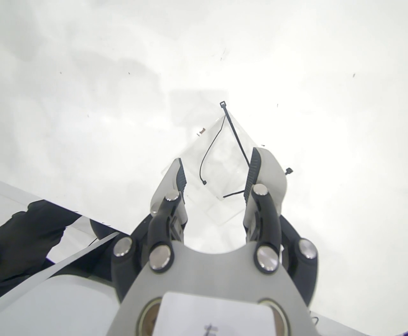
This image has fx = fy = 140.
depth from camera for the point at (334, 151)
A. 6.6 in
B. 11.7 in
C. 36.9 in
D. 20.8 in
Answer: A
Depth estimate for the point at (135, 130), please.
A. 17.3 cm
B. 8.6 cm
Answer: A
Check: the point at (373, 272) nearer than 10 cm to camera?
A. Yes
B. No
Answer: B
